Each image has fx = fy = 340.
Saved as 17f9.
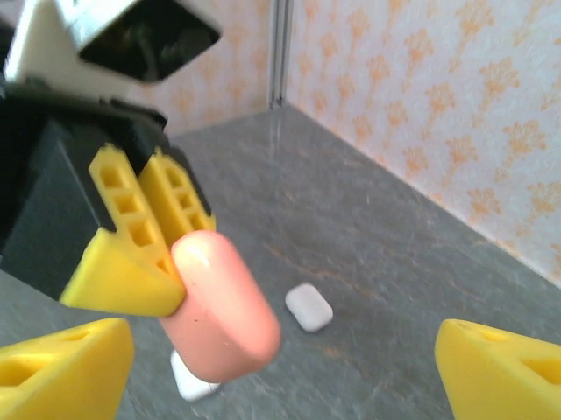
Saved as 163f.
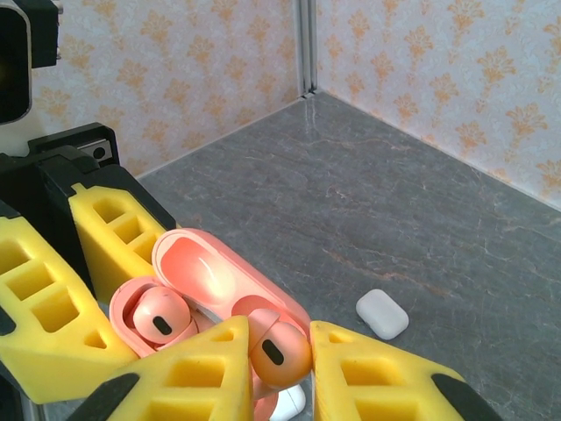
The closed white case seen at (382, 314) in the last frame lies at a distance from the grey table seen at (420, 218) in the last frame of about 19 centimeters.
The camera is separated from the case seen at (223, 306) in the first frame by 13 centimeters.
